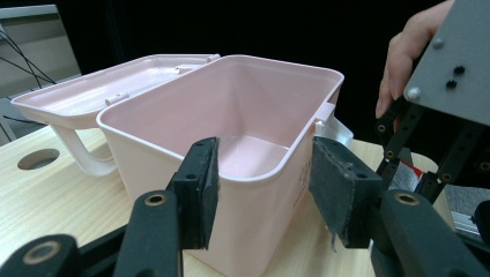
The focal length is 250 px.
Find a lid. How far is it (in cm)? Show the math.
Pixel: (65, 104)
Opposite edges: (30, 119), (201, 66)
Span in the image = sqrt((201 - 30)^2 + (119 - 66)^2) = 179 px
Actual span: about 19.0 cm
Depth = focal length * actual span / span in the image = 250 * 19.0 / 179 = 26.5 cm
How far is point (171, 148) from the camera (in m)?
0.289
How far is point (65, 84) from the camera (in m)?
0.302
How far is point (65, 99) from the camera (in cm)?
29.7
